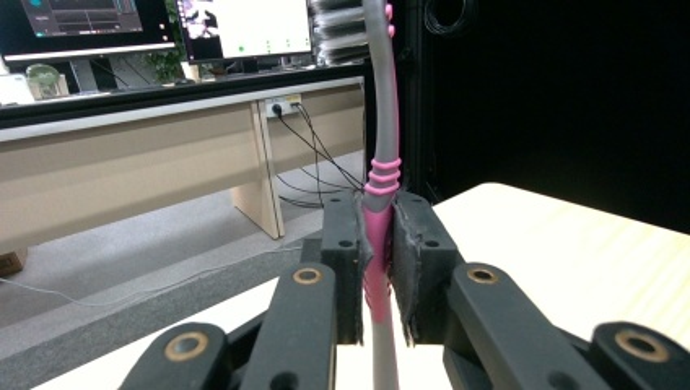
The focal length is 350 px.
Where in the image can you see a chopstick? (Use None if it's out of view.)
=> None
